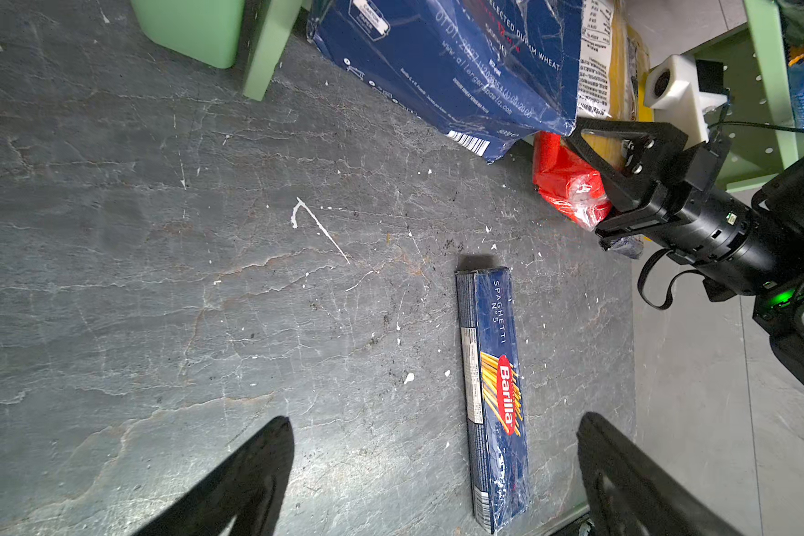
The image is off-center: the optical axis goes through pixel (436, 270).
(1) Give the red pack's location relative to the fingertip point as (x, y, z) in centimetres; axes follow the camera with x right, y up, z backward.
Solution: 10.1, 10.8, -14.2
